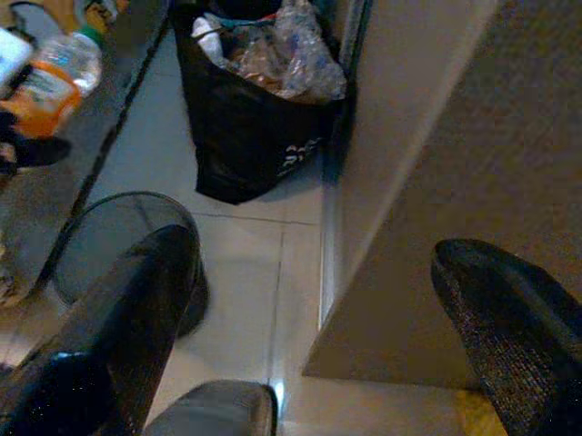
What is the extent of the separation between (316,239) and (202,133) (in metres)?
0.39

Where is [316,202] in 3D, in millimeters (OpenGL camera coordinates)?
(68, 31, -1002)

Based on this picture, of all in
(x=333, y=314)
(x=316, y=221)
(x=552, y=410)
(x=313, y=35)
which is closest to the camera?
(x=552, y=410)

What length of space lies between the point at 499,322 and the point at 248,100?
76.8 cm

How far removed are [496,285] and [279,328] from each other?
0.80 meters

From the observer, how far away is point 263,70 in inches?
30.81

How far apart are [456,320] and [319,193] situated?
36.63 inches

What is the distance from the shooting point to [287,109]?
0.79 meters

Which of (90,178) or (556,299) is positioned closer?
(556,299)

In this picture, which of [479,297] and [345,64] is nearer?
[479,297]

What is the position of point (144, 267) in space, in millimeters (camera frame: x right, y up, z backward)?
(-29, -11, -73)

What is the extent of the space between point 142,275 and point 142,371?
0.057 feet

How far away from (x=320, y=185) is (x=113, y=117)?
24.57 inches

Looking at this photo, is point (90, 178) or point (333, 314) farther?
point (90, 178)

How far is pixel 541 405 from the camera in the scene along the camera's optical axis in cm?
6.2

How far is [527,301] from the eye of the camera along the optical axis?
67 millimetres

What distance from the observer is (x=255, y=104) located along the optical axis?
2.579ft

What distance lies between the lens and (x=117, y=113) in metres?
1.08

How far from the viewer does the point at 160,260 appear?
78 mm

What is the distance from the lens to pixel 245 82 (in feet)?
2.50

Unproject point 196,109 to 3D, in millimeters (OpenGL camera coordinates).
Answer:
(-224, 248, -880)

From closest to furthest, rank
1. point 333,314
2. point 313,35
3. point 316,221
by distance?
point 333,314, point 313,35, point 316,221

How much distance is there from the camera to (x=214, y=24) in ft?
2.99
